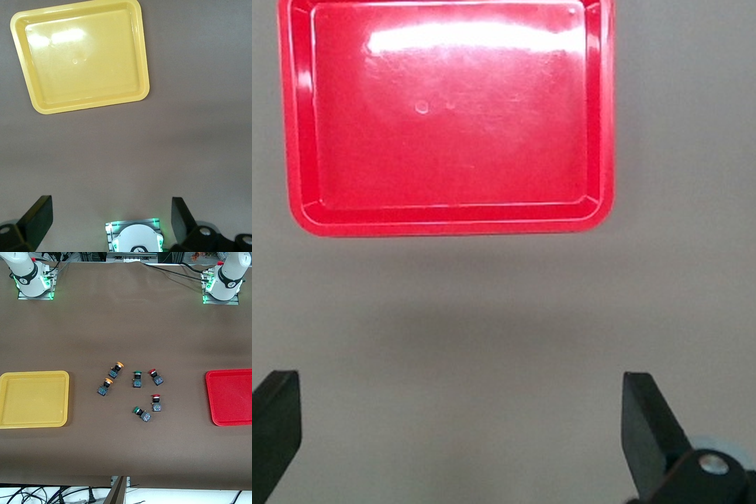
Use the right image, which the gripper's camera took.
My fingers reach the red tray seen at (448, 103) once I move 4.3 centimetres left, 10.4 centimetres up and 43.1 centimetres forward.
